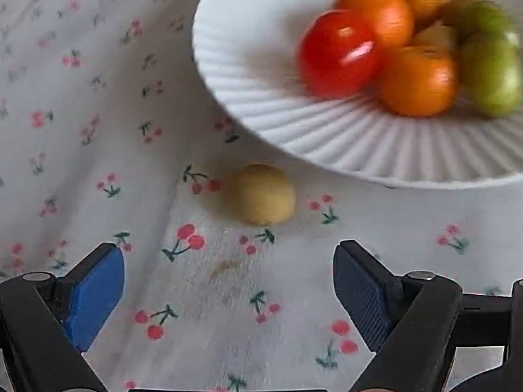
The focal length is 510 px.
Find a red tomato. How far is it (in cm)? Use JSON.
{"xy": [340, 56], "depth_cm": 20.2}
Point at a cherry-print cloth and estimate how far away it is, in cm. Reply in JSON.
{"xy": [82, 130], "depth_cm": 27.1}
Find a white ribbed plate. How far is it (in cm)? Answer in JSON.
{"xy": [257, 7], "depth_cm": 26.6}
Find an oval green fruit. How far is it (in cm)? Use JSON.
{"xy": [493, 78], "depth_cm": 18.5}
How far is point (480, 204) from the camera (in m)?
0.193
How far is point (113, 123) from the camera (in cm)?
26.6
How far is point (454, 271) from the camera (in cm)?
17.7
